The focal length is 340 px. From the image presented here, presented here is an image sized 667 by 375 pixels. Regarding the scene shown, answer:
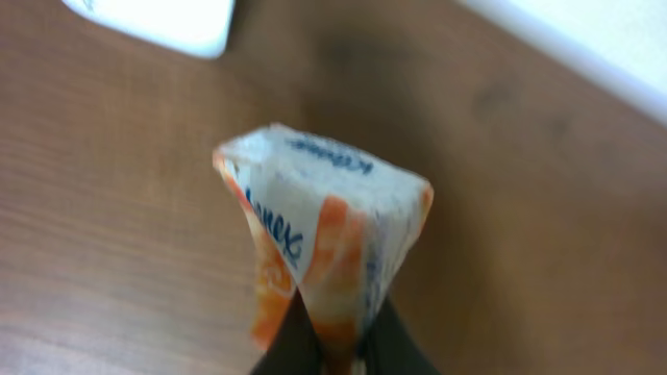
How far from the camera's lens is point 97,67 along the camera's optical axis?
190 mm

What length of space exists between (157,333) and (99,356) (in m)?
0.029

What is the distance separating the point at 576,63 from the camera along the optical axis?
1.118 feet

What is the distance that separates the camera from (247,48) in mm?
222

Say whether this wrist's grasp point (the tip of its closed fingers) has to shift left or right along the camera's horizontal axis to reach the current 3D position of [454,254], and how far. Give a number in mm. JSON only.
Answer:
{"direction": "right", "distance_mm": 97}

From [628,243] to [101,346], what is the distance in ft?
1.483

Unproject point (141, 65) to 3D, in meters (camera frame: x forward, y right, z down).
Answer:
(0.198, -0.112, -0.071)

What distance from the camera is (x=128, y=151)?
191mm

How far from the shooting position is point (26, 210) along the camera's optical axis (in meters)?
0.172

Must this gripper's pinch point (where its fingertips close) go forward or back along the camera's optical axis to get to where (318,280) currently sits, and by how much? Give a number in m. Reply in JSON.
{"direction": "back", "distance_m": 0.033}

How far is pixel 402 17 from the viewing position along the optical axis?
10.66 inches

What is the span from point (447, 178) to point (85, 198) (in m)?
0.242

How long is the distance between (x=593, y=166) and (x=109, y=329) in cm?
42.0

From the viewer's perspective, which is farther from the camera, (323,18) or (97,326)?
(323,18)

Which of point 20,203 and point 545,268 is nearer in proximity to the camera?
point 20,203

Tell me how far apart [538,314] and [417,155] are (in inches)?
6.83

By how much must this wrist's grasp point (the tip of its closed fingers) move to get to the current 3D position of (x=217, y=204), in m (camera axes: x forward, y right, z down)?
(0.110, -0.068, -0.023)

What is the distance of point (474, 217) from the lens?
0.273 meters

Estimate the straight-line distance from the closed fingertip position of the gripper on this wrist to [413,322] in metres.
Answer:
0.171

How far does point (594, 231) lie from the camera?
321 millimetres

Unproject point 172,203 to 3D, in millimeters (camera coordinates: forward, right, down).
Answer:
(196, -92, 10)

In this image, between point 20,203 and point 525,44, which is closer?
point 20,203

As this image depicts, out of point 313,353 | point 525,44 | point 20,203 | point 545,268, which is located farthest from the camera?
point 525,44

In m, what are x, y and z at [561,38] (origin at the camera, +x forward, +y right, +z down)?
(0.321, 0.222, -0.142)

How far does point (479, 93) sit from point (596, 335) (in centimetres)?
24.6

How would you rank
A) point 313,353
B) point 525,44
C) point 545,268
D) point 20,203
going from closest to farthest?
point 313,353 → point 20,203 → point 545,268 → point 525,44

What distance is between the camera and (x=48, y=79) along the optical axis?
0.594 feet
